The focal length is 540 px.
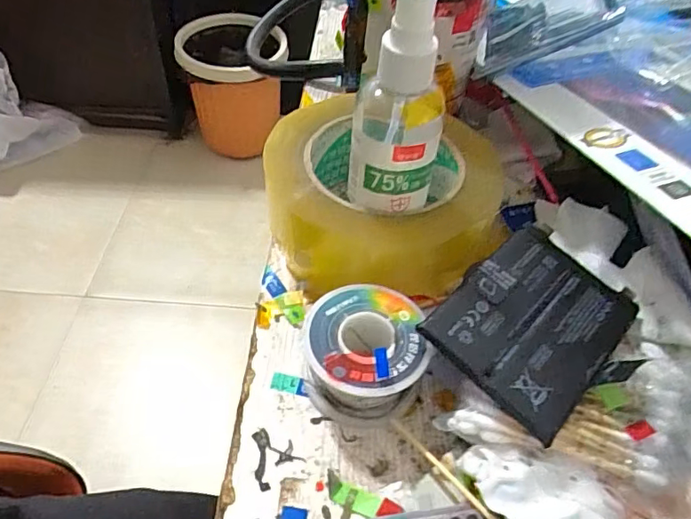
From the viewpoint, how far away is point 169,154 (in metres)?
1.491

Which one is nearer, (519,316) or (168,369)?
(519,316)

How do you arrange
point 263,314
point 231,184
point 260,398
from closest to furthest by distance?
point 260,398 < point 263,314 < point 231,184

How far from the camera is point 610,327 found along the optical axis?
23.8 centimetres

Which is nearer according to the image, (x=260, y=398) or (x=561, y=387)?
(x=561, y=387)

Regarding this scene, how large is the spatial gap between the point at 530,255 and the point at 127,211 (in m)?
1.280

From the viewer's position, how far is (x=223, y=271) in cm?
124.1

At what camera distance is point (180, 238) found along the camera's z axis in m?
1.312

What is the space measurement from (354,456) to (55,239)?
4.137 feet

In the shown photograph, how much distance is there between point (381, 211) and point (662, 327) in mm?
136

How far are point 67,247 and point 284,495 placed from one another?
123.2 centimetres

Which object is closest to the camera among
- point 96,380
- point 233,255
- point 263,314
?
point 263,314

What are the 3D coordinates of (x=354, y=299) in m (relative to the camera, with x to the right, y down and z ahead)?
(0.004, 0.018, 0.240)

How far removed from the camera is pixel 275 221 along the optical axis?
0.295 m

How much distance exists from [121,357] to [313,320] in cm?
97.4

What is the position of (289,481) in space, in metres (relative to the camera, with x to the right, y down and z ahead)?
(-0.022, 0.088, 0.217)

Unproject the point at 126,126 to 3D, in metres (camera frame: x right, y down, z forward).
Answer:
(-0.625, -0.379, 1.549)

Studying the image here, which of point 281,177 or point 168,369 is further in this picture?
point 168,369

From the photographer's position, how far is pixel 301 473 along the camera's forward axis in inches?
8.63

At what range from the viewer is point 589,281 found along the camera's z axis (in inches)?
10.01

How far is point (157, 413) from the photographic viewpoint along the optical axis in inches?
41.41

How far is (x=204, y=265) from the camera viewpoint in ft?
4.143

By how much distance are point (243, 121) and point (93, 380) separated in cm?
76.0
